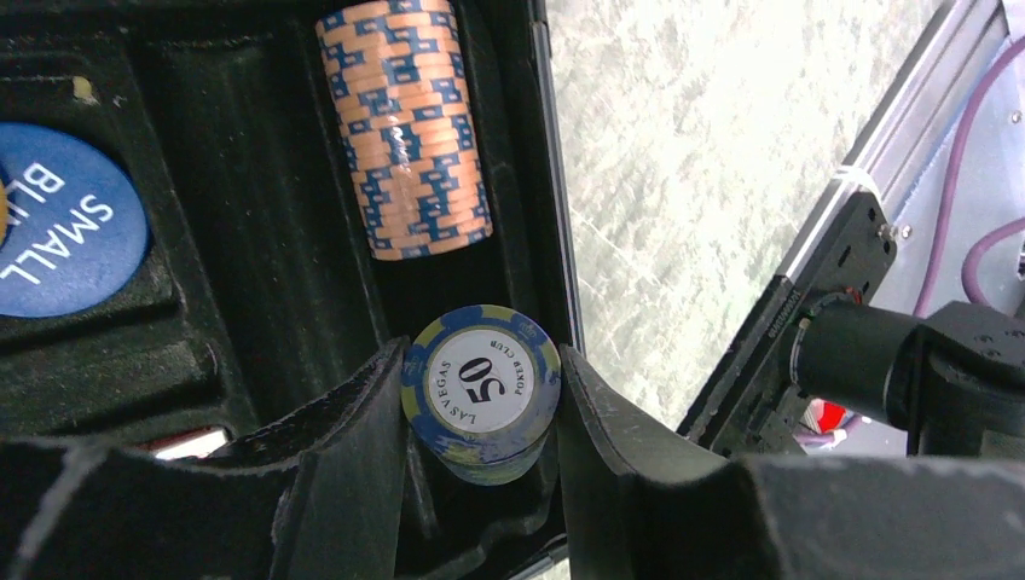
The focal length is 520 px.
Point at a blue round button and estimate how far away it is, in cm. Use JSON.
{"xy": [73, 250], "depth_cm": 13.5}
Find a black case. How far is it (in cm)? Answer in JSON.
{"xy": [258, 308], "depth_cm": 16.4}
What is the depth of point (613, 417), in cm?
9.1
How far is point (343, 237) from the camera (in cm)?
16.2
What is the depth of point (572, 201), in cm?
22.9
